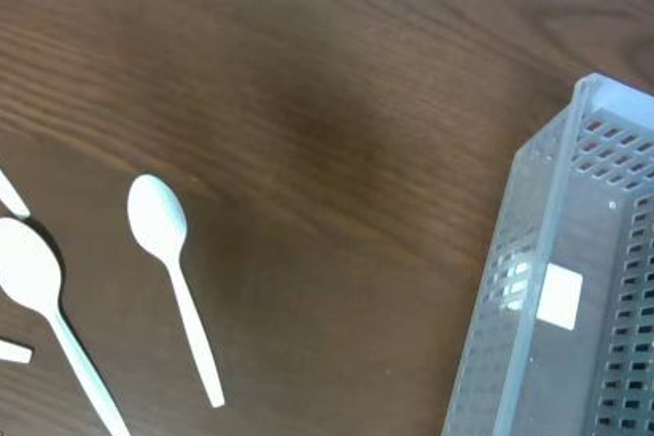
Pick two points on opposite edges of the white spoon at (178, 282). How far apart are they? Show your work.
True size ≈ 16.8 cm
Endpoints: (142, 175), (219, 405)
Apparent size = √((219 − 142)² + (405 − 175)²) = 243 px
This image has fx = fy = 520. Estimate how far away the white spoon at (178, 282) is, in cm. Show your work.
Distance from the camera = focal length × true size / apparent size = 520 × 16.8 / 243 = 36.0 cm
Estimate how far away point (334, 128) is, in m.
0.394
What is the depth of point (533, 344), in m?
0.381
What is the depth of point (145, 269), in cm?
35.4
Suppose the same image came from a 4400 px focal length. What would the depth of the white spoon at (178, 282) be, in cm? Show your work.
Distance from the camera = focal length × true size / apparent size = 4400 × 16.8 / 243 = 304.2 cm
